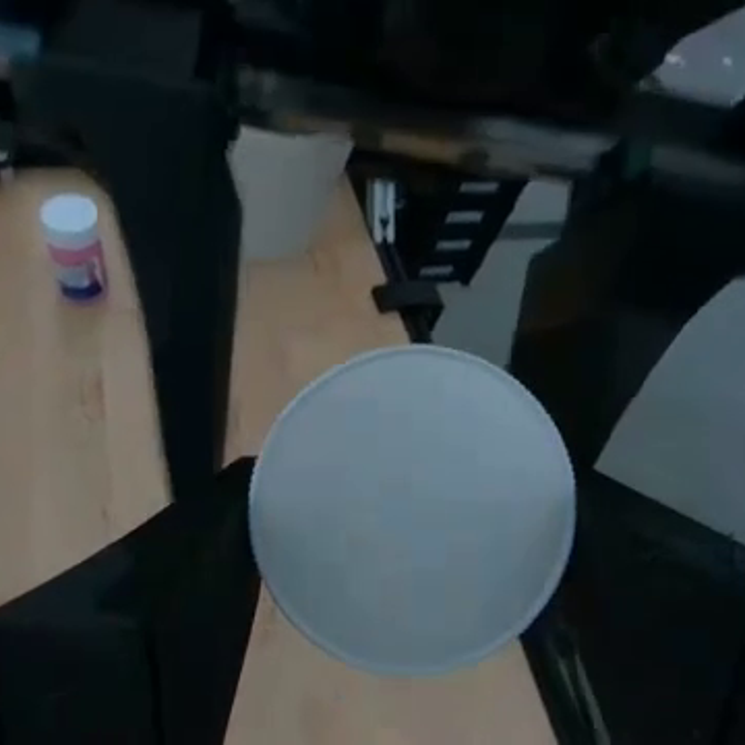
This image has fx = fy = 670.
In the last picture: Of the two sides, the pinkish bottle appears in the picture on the left.
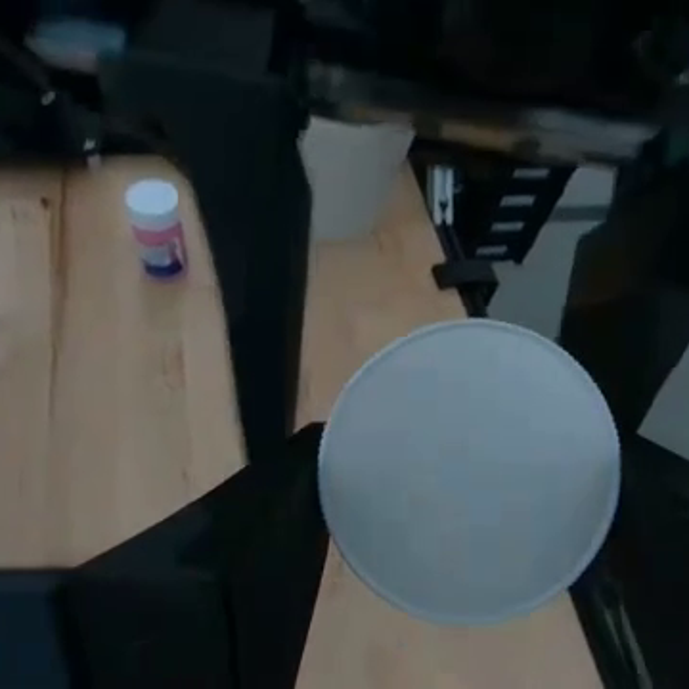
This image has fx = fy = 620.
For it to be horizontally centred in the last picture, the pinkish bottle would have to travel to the right.
